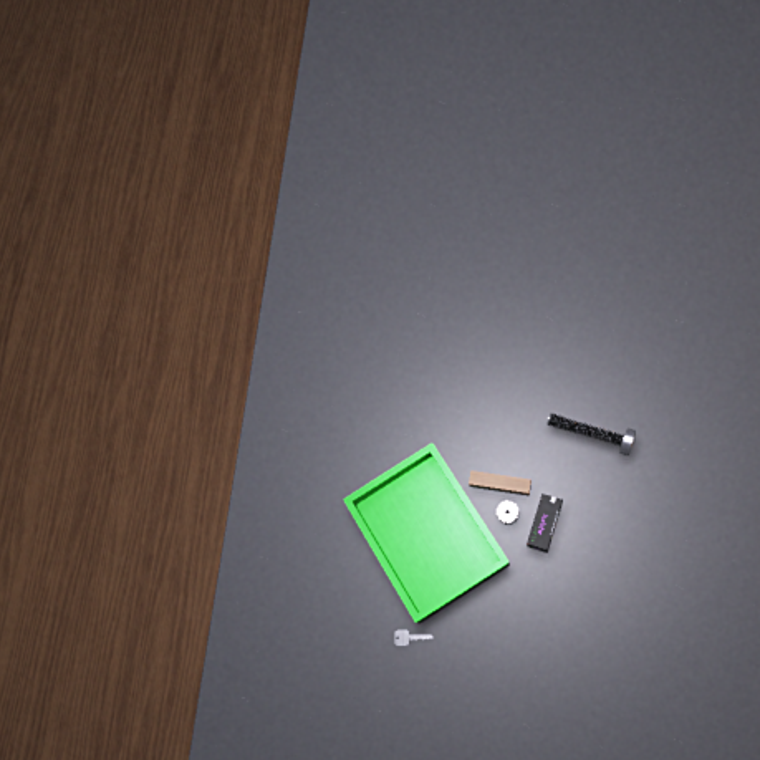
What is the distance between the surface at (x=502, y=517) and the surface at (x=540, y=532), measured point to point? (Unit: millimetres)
~58 mm

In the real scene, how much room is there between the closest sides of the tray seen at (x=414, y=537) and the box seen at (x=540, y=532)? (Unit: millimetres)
~34 mm

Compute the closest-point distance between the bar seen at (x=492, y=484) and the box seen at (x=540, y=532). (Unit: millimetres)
~18 mm

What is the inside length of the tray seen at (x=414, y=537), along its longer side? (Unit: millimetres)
~185 mm

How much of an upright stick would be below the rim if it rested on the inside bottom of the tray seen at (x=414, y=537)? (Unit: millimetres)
~28 mm

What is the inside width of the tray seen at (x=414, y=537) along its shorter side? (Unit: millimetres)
~133 mm

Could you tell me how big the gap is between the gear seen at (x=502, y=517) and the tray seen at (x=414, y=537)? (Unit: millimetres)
~22 mm

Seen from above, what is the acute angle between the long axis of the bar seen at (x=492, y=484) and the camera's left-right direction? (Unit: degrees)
~12 deg

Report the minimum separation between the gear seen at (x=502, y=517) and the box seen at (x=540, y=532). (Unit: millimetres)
~24 mm

